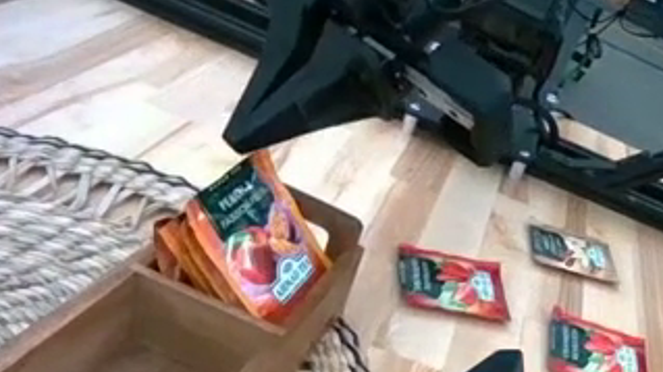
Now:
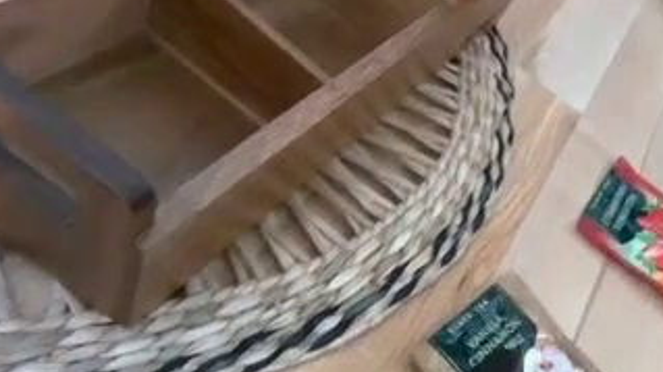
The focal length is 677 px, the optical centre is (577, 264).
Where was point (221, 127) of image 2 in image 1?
out of view
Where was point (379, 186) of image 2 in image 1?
out of view
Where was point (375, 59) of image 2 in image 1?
out of view
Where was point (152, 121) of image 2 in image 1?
out of view
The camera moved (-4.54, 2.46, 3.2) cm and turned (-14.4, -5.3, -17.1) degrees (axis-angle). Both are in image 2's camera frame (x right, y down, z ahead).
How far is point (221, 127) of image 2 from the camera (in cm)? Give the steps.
In image 1: out of view, so can't triangulate
Estimated depth ≈ 23.2 cm
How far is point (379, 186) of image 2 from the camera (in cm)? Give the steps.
In image 1: out of view, so can't triangulate
Estimated depth ≈ 26.8 cm
